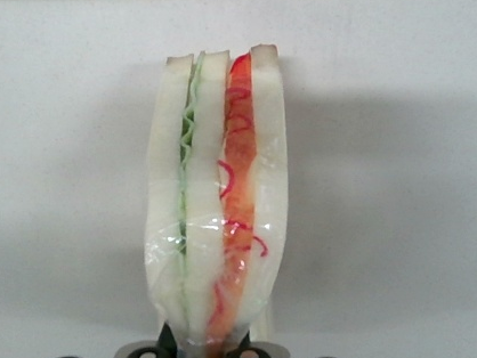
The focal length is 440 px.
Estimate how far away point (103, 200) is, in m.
0.231
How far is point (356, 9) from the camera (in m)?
0.206
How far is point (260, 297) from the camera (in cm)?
13.2
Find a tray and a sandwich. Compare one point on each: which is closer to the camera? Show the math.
Tray: pixel (446, 185), depth ≈ 23.3 cm
Sandwich: pixel (215, 232), depth ≈ 13.5 cm
Compare the depths: 13.5 < 23.3
Closer to the camera: sandwich
